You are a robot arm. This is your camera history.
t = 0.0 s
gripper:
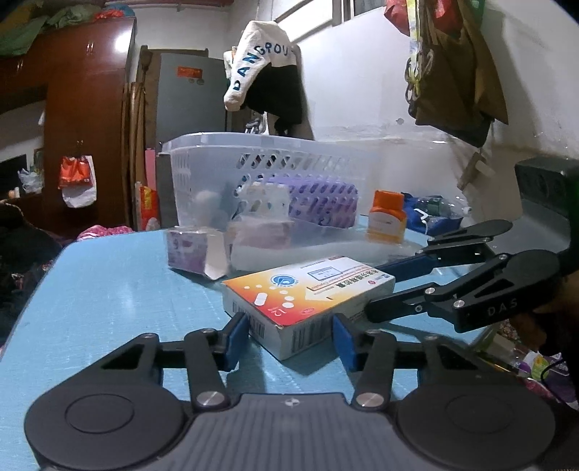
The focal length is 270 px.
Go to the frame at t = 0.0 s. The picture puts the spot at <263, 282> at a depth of 186 millimetres.
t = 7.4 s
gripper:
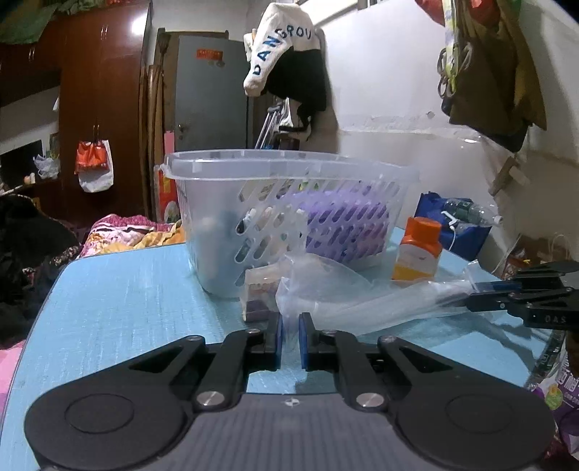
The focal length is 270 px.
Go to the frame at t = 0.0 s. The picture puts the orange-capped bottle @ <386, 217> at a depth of 323 millimetres.
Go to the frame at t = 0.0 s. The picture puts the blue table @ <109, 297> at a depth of 188 millimetres.
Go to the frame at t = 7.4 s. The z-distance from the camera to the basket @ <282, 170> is 203 millimetres.
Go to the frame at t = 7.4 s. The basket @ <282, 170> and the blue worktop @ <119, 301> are 202 millimetres apart.
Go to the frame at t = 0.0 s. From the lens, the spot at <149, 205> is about 2265 millimetres away.
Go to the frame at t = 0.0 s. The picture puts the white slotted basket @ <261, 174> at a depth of 266 millimetres.
